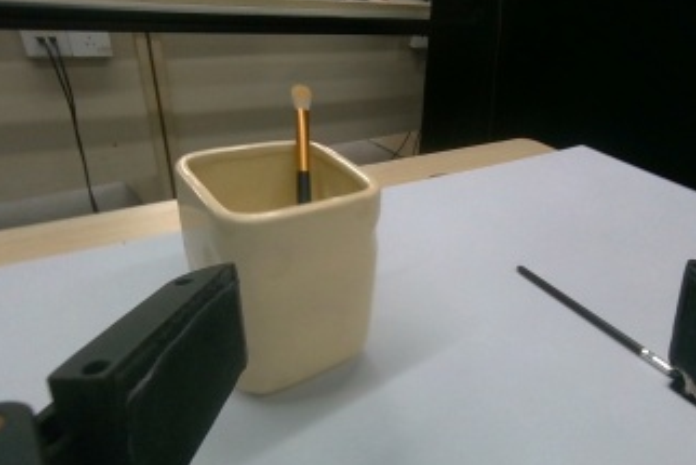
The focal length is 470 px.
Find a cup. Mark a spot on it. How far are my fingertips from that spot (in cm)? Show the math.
Where the fingertips would meet: pixel (451, 281), depth ≈ 11.4 cm
Cup: pixel (297, 245), depth ≈ 20.5 cm
Ahead = object depth − fingertip depth = 20.5 − 11.4 = 9.1 cm
Right of the fingertips ≈ -6.0 cm
Down from the fingertips ≈ -1.0 cm
Total distance = √(ahead² + right² + down²) = √(9.1² + (-6.0)² + (-1.0)²) = 10.9 cm
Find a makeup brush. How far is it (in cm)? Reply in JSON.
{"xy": [301, 91], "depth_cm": 26.3}
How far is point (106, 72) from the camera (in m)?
1.16
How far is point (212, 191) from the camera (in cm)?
24.9
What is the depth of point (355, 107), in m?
1.73
